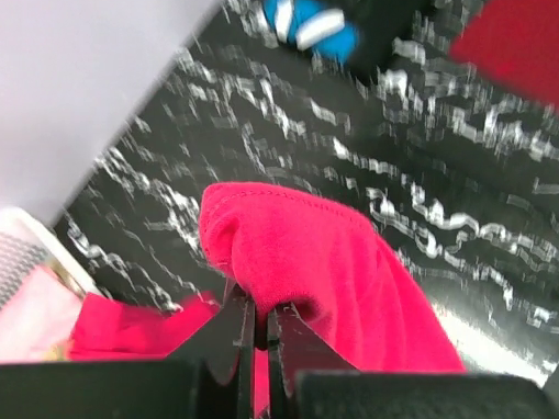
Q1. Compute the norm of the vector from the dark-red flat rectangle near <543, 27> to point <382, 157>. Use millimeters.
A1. Around 269 mm

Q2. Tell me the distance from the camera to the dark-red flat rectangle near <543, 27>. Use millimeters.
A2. Around 583 mm

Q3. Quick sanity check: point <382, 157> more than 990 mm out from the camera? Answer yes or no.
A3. No

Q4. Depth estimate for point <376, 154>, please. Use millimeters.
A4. Around 593 mm

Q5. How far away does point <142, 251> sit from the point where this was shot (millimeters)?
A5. Around 644 mm

